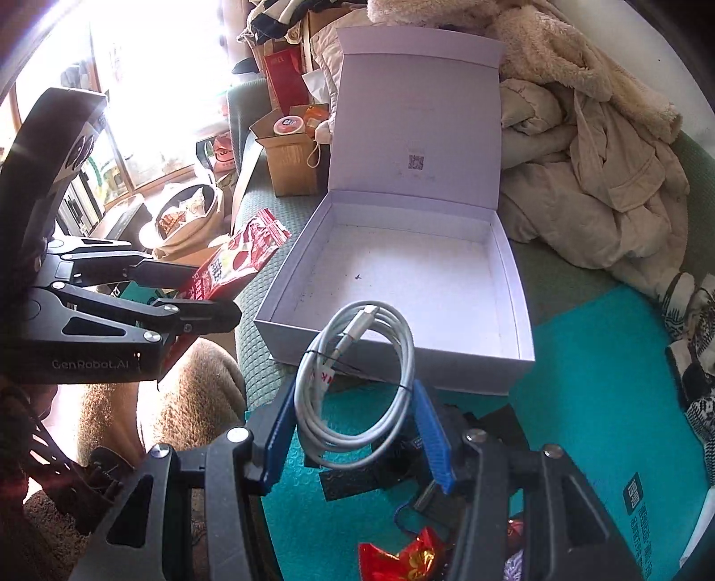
I'd like the distance from the camera to pixel 544,328. About 10.3 inches from the camera.
does pixel 272,137 sit closer to the lens than pixel 552,382 does
Reply YES or NO. NO.
For this image, determine the depth of pixel 153,198. Roughly 61.7 inches.
Estimate the camera's range to pixel 478,165. That's 11.8 inches.
